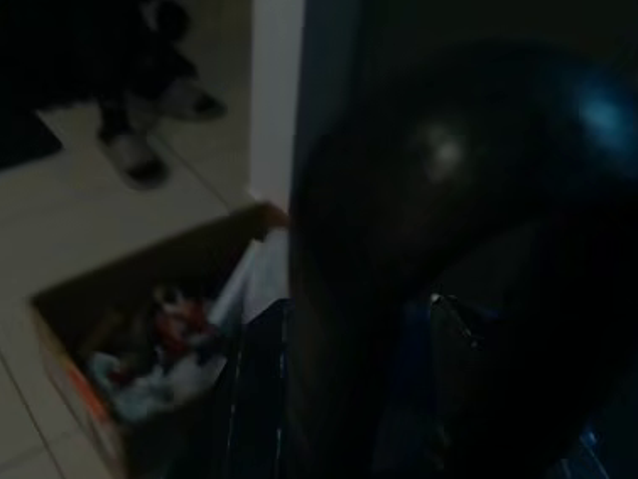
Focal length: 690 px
Operator: How far does the point at (161, 405) lie from the point of view of this shot? Round it.
Robot: approximately 0.97 metres
Operator: Depth estimate for the point at (166, 390), please. Round it.
Robot: approximately 0.99 metres
Operator: What distance is the point at (529, 53) from the camera at? Round it.
Robot: approximately 0.06 metres
Operator: Estimate how far from the lens the point at (240, 398) is. Round it.
Robot: approximately 0.07 metres
